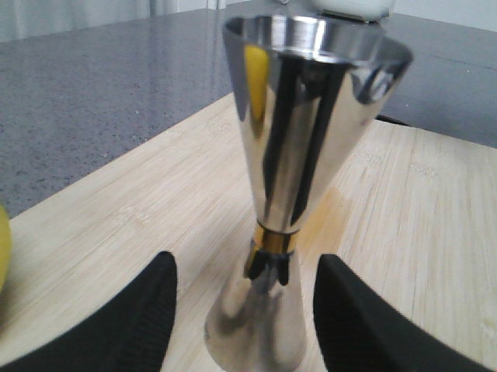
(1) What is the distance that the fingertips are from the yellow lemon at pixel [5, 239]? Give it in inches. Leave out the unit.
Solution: 3.7
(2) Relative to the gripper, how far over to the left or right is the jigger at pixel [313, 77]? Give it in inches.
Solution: 0.5 to the right
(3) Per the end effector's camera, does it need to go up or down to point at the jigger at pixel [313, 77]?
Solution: up
